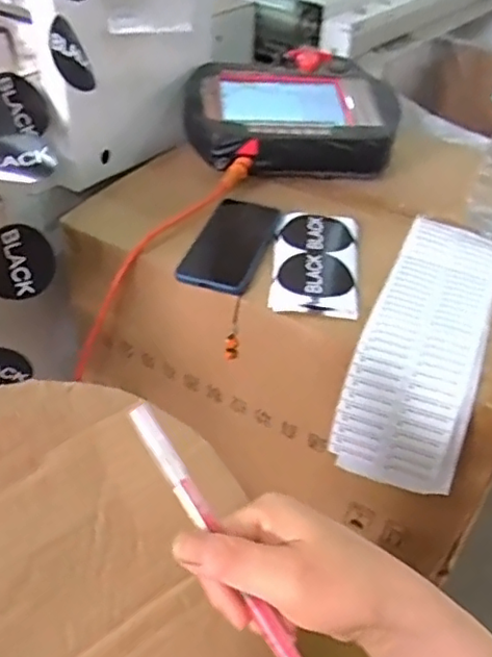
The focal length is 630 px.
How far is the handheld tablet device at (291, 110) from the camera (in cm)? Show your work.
Edges: (183, 117), (400, 117)
Real span ≈ 29.7 cm
Span in pixels = 400 - 183 = 217 px
Depth = focal length * real span / span in pixels = 630 * 29.7 / 217 = 86.2 cm
